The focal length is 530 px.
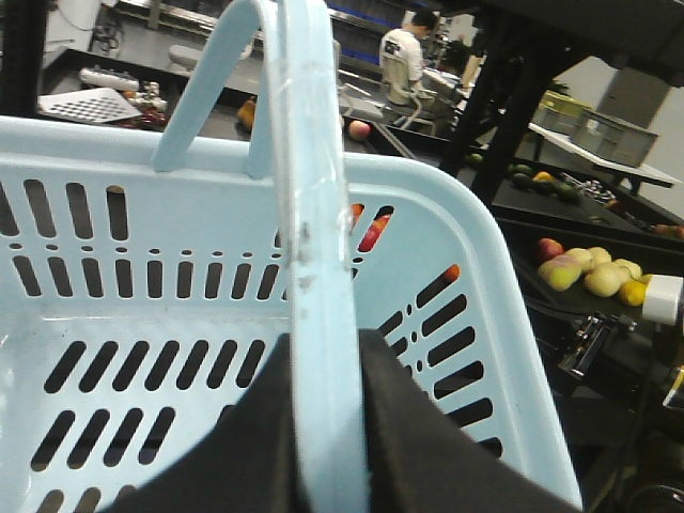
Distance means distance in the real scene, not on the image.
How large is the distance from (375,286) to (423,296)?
3.5cm

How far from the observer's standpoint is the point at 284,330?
35.2 cm

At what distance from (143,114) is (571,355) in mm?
1359

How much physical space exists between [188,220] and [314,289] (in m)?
0.185

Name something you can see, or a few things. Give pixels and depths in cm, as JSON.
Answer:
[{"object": "handle", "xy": [315, 268], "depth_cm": 9.9}]

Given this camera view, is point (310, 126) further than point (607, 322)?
No

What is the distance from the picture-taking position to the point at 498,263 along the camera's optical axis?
242mm

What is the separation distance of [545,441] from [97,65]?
1901 mm

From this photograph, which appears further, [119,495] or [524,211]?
[524,211]

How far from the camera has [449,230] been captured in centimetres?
26.1

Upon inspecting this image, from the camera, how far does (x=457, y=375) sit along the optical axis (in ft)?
0.883

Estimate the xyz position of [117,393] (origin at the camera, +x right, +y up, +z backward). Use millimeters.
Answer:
(-119, -90, -301)

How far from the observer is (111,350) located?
0.317m

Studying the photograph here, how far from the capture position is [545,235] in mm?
1541

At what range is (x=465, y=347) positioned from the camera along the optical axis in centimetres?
26.0

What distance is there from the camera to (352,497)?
0.083 metres

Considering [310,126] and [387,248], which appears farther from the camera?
[387,248]

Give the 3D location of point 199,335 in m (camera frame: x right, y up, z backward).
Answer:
(-0.080, -0.063, -0.332)
